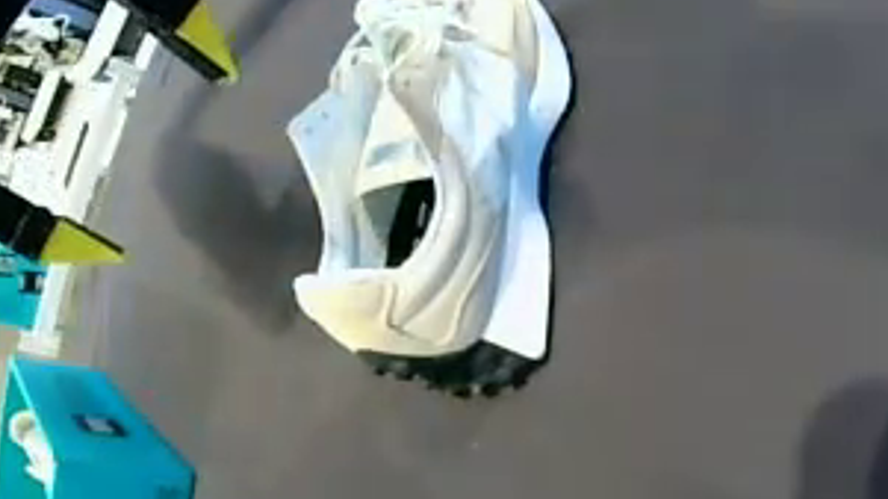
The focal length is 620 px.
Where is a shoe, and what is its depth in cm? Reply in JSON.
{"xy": [441, 181], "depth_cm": 27.8}
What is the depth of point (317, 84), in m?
0.530
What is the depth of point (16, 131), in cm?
494.9
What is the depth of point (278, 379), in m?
0.470
